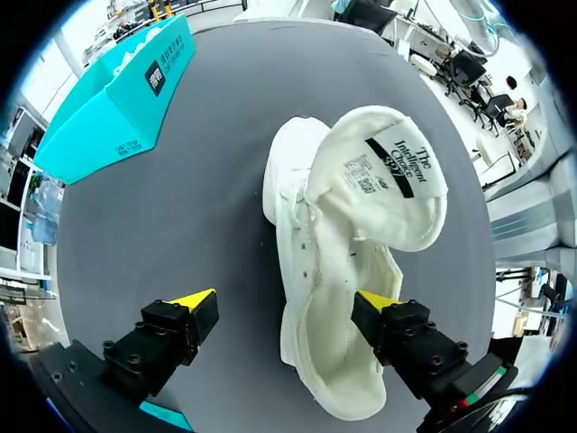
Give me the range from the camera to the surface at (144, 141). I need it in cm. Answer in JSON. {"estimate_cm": 20.6}
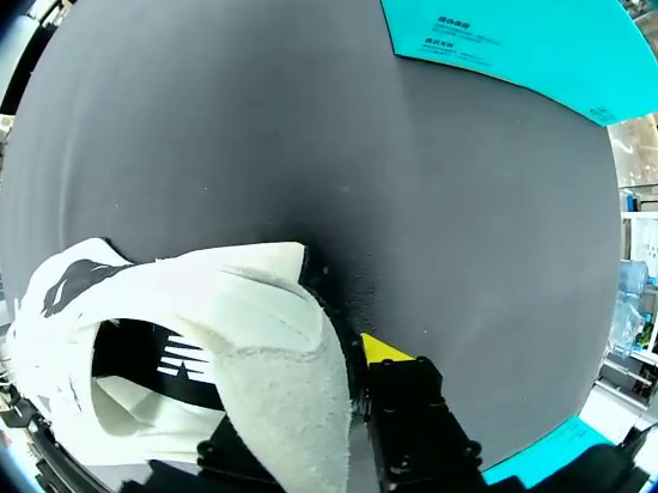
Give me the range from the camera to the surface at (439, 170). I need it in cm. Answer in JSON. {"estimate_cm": 13.8}
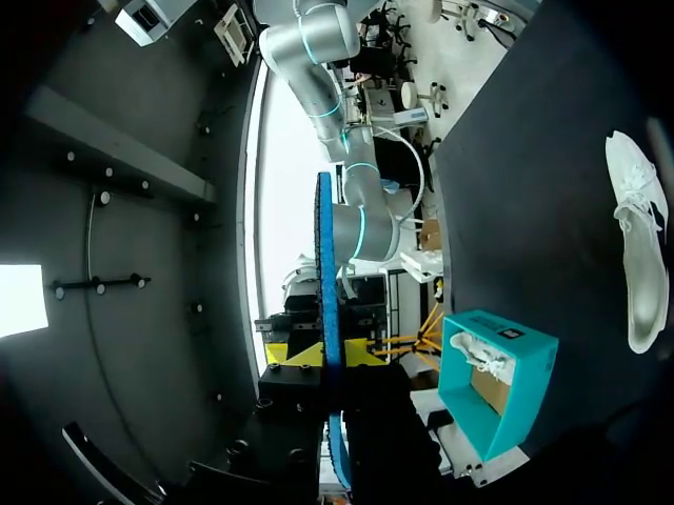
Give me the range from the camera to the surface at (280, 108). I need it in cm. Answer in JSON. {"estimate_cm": 323.5}
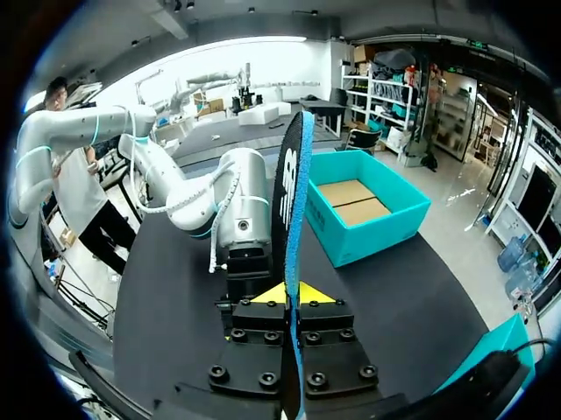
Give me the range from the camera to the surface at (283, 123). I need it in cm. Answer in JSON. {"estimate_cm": 159.4}
